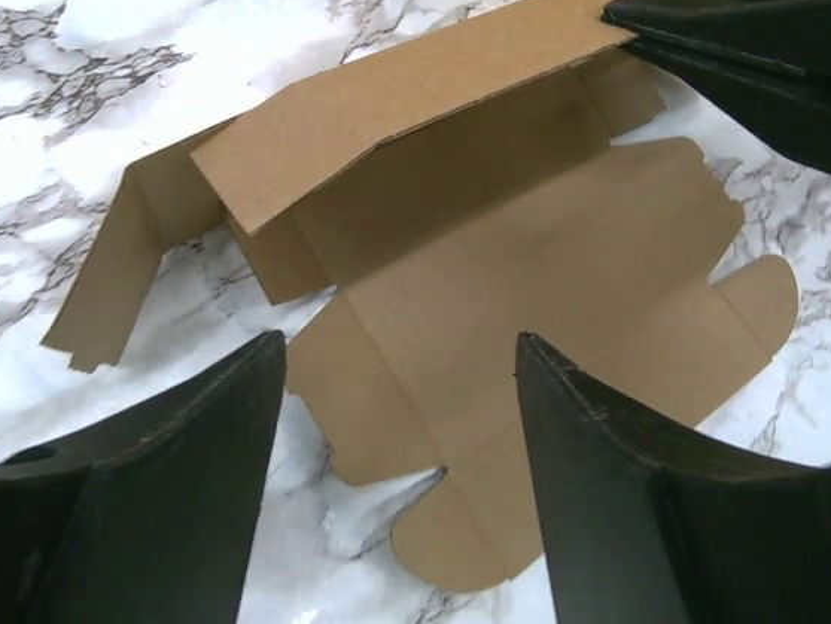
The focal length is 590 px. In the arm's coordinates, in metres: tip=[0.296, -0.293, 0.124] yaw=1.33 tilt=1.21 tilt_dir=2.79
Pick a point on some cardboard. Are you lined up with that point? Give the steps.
Cardboard: pixel (441, 177)
Where the gripper would land if lowered vertically: (342, 394)
Error right in the picture ≈ 0.044 m
Error up in the picture ≈ 0.106 m
Picture right, in the arm's axes = (cos(yaw), sin(yaw)) = (cos(1.33), sin(1.33)) = (0.238, 0.971)
Picture up, in the arm's axes = (-sin(yaw), cos(yaw)) = (-0.971, 0.238)
Move = error right × picture right + error up × picture up = 0.044 × (0.238, 0.971) + 0.106 × (-0.971, 0.238) = (-0.092, 0.068) m
Target = tip + move = (0.296, -0.293) + (-0.092, 0.068) = (0.204, -0.225) m
Distance to move = √((-0.092)² + 0.068²) = 0.114 m
Lined up (within 0.02 m)? 0.114 ≥ 0.02, so no
